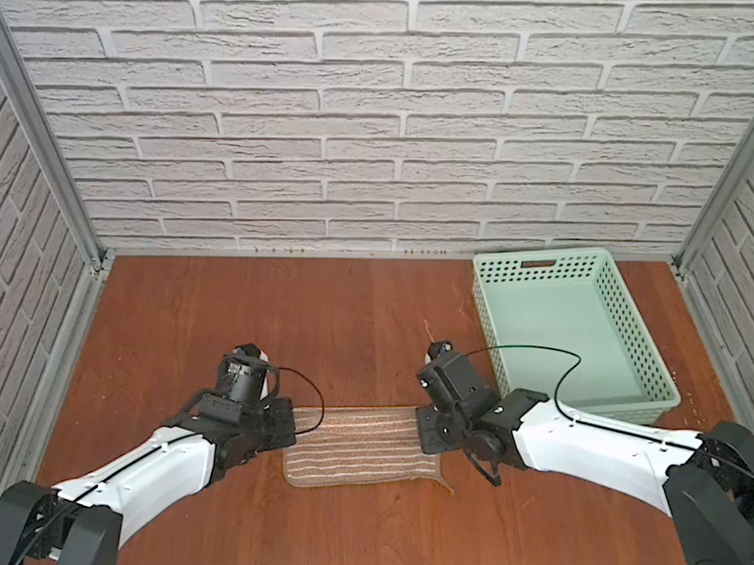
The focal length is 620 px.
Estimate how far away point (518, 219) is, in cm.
120.6
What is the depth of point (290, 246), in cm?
125.9
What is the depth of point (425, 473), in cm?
94.2
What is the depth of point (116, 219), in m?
1.205
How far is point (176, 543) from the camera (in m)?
0.876
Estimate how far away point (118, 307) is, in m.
1.159
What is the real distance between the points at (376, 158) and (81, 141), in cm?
51.0
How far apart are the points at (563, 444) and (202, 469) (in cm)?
36.0
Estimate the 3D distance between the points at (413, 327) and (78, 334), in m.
0.616
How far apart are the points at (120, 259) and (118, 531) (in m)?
0.865
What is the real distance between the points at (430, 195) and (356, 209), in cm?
14.3
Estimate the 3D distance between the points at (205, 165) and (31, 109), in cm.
28.2
